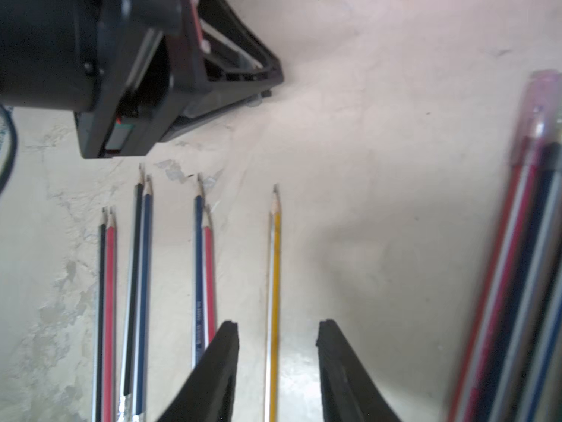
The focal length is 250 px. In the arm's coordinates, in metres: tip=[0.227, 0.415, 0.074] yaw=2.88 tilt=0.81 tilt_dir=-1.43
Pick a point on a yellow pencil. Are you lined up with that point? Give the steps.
Yellow pencil: pixel (273, 287)
Going straight down, the gripper lands at: (317, 316)
Offset right in the picture ≈ -0.026 m
Offset up in the picture ≈ 0.014 m
Picture right, in the arm's axes = (cos(yaw), sin(yaw)) = (cos(2.88), sin(2.88)) = (-0.966, 0.259)
Picture up, in the arm's axes = (-sin(yaw), cos(yaw)) = (-0.259, -0.966)
Move = offset right · picture right + offset up · picture up = -0.026 · (-0.966, 0.259) + 0.014 · (-0.259, -0.966) = (0.021, -0.020) m
Goal = tip + move = (0.227, 0.415) + (0.021, -0.020) = (0.248, 0.395) m
Length of the move = √(0.021² + (-0.020)²) = 0.029 m
Lined up (within 0.02 m)? 0.029 ≥ 0.02, so no
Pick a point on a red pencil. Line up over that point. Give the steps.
Red pencil: pixel (109, 285)
Going straight down, the gripper lands at: (317, 316)
Offset right in the picture ≈ -0.172 m
Offset up in the picture ≈ 0.011 m
Picture right, in the arm's axes = (cos(yaw), sin(yaw)) = (cos(2.88), sin(2.88)) = (-0.966, 0.259)
Picture up, in the arm's axes = (-sin(yaw), cos(yaw)) = (-0.259, -0.966)
Move = offset right · picture right + offset up · picture up = -0.172 · (-0.966, 0.259) + 0.011 · (-0.259, -0.966) = (0.163, -0.055) m
Goal = tip + move = (0.227, 0.415) + (0.163, -0.055) = (0.390, 0.360) m
Length of the move = √(0.163² + (-0.055)²) = 0.172 m
Lined up before moving (within 0.02 m)? 0.172 ≥ 0.02, so no
